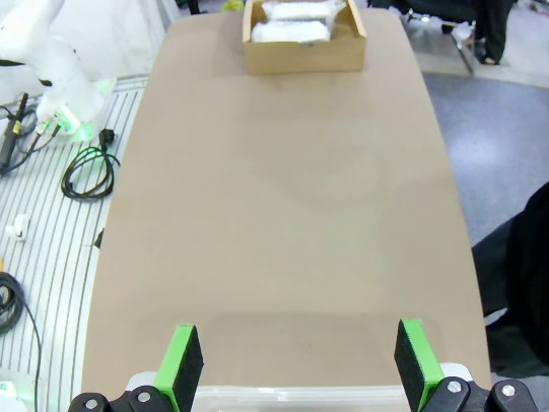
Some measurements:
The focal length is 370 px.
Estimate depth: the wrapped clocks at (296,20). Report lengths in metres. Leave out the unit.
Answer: 0.747
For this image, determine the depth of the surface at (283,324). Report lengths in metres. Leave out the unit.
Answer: 0.490
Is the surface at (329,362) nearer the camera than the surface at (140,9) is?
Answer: Yes
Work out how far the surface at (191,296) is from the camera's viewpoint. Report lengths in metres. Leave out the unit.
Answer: 0.519
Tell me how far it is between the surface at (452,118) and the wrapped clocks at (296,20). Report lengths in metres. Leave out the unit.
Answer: 1.424
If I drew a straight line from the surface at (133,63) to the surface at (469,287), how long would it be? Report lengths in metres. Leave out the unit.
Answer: 2.074
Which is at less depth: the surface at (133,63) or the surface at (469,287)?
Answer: surface at (469,287)
